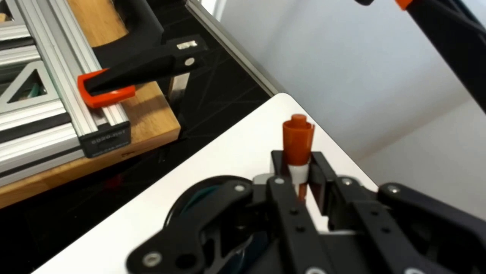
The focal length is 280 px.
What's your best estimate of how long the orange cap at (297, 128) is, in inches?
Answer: My estimate is 1.2 inches.
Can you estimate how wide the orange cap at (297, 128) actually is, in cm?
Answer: I'd estimate 1.7 centimetres.
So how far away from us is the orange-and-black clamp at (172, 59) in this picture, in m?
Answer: I'd say 0.231 metres.
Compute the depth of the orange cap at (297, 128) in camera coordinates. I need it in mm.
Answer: About 168 millimetres from the camera.
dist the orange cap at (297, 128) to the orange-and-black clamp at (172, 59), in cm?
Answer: They're about 12.6 centimetres apart.
